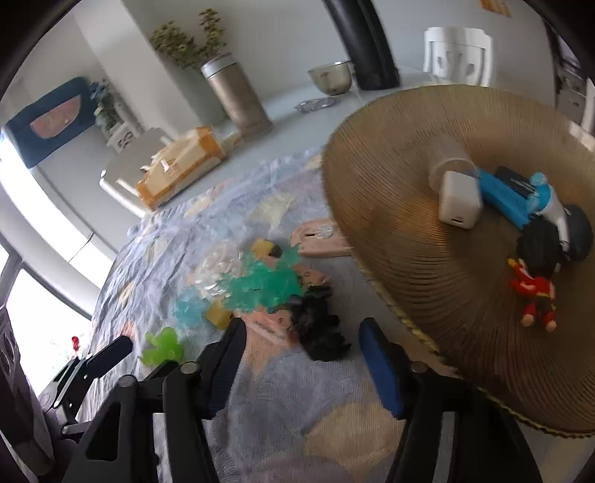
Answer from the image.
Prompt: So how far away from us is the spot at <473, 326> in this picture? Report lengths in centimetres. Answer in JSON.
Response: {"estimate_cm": 9.5}

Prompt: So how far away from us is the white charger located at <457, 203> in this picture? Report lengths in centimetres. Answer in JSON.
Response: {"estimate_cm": 11.8}

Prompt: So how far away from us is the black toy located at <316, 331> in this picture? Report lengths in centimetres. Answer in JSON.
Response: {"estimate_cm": 10.7}

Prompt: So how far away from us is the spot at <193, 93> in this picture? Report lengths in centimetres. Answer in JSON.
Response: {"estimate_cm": 61.8}

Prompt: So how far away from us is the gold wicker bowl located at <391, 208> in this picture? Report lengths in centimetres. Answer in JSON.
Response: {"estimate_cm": 13.8}

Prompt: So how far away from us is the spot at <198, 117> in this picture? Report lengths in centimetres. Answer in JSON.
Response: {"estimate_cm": 66.3}

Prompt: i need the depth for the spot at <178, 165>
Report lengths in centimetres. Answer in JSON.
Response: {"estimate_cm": 35.5}

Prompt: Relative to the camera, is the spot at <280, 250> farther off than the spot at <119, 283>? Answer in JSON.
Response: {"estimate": false}

